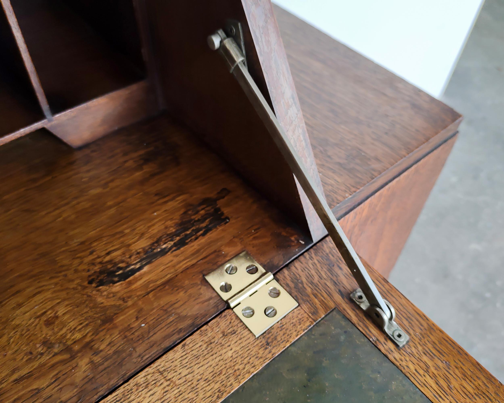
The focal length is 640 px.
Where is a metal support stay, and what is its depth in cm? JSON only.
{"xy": [303, 177], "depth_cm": 44.2}
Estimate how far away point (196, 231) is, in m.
0.496
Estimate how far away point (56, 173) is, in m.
0.530
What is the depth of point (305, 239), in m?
0.492
